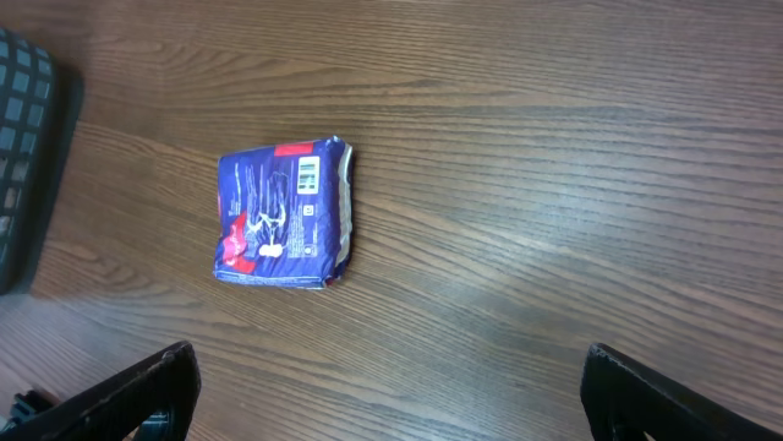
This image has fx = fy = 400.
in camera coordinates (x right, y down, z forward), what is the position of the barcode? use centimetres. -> -6.5, -4.9, 33.9
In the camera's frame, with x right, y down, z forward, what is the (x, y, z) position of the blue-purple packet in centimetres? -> -8.9, -3.1, 34.4
